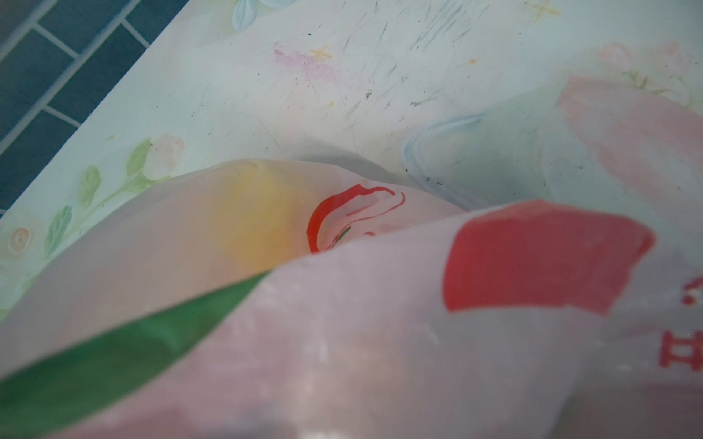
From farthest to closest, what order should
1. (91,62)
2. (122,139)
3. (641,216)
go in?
(91,62) → (122,139) → (641,216)

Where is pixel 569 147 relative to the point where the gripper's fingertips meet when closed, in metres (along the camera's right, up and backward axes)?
(0.162, 0.109, -0.094)

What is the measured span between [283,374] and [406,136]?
0.19 metres

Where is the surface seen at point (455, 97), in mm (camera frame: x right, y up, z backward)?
(83, 105, -210)

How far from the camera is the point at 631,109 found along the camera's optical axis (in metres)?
0.19

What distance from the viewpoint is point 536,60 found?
0.21 metres

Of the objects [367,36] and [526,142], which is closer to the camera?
[526,142]

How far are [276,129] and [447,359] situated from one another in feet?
0.73

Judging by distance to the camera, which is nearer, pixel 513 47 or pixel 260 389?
pixel 260 389

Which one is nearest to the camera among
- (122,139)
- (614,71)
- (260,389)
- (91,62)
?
(260,389)

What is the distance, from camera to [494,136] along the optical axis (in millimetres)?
198

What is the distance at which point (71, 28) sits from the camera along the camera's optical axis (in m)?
0.25

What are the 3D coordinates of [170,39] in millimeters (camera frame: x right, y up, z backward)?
(-206, 196, -272)

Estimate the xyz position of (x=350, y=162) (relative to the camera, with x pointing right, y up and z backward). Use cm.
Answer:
(-0.6, 5.2, -20.9)

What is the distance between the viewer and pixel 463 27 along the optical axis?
224 millimetres

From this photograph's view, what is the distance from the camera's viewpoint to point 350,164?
209mm

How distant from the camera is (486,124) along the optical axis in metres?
0.20

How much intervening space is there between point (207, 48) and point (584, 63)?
13.93 inches

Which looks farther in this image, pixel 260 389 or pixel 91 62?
pixel 91 62

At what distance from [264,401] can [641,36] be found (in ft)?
1.14

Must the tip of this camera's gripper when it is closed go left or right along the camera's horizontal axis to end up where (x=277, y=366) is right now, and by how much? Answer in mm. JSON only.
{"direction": "left", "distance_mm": 21}

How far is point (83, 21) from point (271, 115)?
8.64 inches

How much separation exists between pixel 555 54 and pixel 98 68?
1.517ft

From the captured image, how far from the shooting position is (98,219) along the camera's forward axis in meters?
0.23

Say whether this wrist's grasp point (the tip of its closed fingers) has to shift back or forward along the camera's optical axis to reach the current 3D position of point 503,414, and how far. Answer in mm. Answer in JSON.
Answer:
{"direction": "back", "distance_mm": 25}

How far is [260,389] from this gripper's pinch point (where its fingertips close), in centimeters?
3.8

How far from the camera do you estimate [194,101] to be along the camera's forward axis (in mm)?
248
